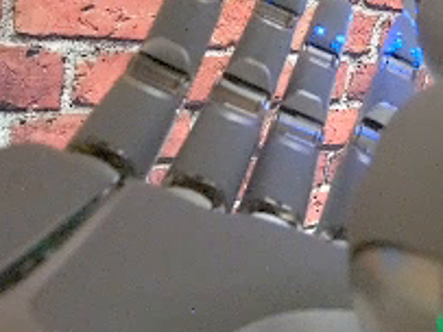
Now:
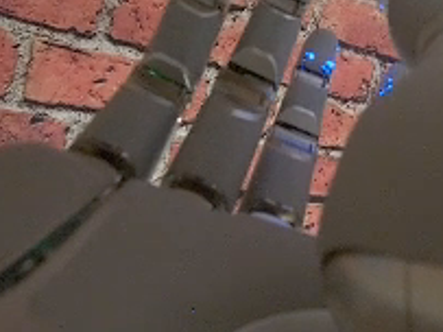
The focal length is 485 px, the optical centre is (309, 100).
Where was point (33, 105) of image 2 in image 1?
[26, 39]
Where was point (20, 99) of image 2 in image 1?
[12, 33]
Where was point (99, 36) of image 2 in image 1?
out of view
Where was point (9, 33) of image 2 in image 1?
out of view
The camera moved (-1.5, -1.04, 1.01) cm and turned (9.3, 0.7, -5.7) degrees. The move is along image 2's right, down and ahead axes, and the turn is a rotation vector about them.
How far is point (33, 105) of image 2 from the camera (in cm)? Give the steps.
In image 1: (26, 39)
Lens distortion: small, but non-square pixels can throw off triangulation
Estimated depth: about 46.1 cm
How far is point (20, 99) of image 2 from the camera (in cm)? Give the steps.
In image 1: (12, 33)
Lens distortion: small, but non-square pixels can throw off triangulation
Estimated depth: about 45.4 cm
